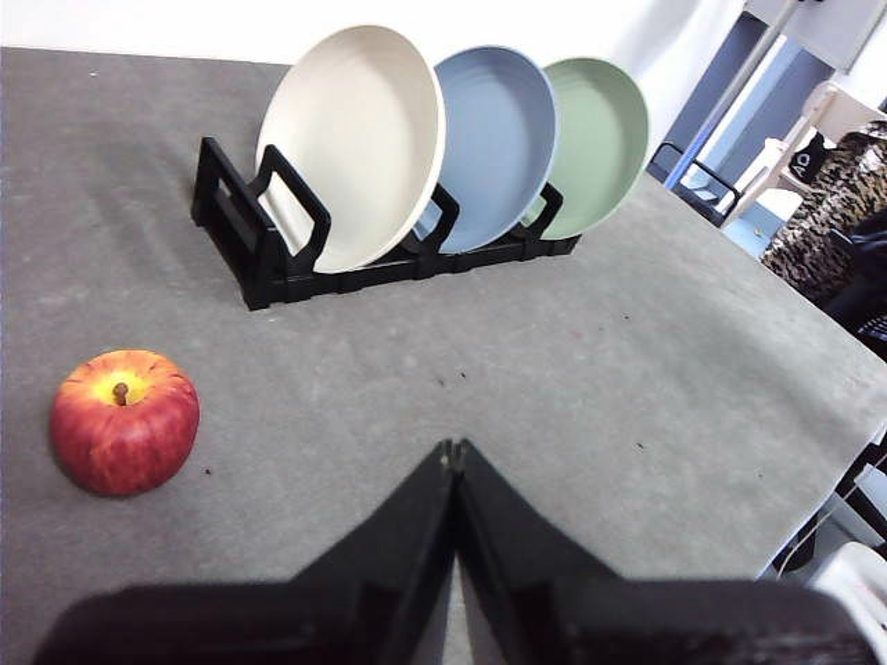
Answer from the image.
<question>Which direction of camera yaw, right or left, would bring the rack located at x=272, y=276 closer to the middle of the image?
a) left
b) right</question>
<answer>a) left</answer>
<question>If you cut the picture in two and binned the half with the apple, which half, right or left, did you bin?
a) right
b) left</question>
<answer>b) left</answer>
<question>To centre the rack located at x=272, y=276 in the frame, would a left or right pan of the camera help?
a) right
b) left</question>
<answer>b) left</answer>
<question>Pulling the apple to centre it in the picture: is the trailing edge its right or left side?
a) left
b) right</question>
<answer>a) left</answer>
